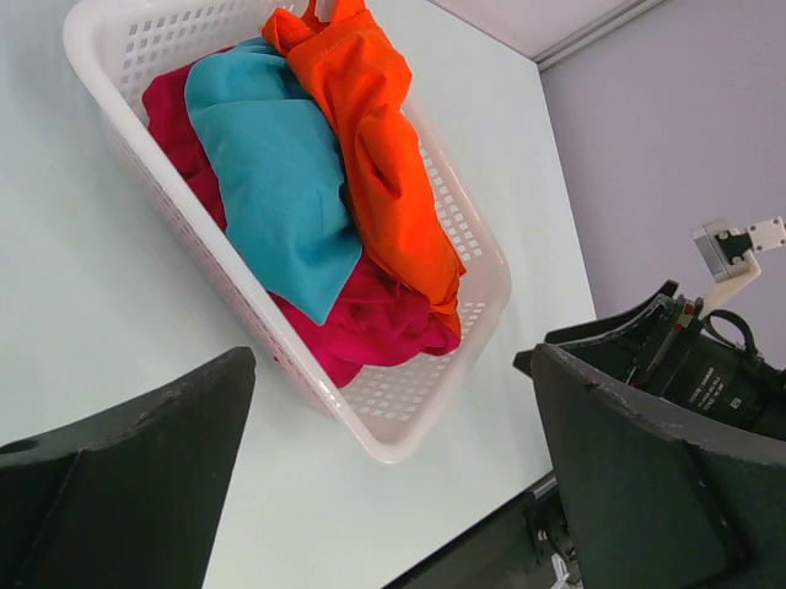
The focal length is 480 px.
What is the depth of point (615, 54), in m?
0.87
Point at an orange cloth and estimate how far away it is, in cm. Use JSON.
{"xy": [345, 61], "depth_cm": 32.8}
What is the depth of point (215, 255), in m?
0.28
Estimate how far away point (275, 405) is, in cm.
39.8
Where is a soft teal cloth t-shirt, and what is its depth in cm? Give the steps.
Position in the image: (268, 140)
Opposite edges: (237, 46), (324, 321)
Size in the image = sqrt((324 - 237)**2 + (321 - 46)**2) = 288 px
Physical size ~ 19.7 cm
Depth = focal length * physical size / size in the image = 480 * 19.7 / 288 = 32.8 cm
